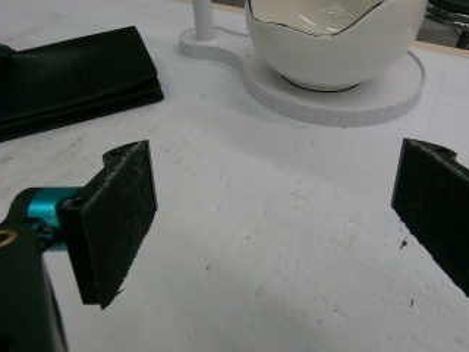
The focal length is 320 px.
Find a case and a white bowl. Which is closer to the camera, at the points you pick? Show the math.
Case: at (40, 81), depth ≈ 27.9 cm
White bowl: at (334, 37), depth ≈ 20.5 cm
Depths: 20.5 < 27.9
Answer: white bowl
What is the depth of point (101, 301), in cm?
7.3
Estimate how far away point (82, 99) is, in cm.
25.7
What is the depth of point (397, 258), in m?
0.168
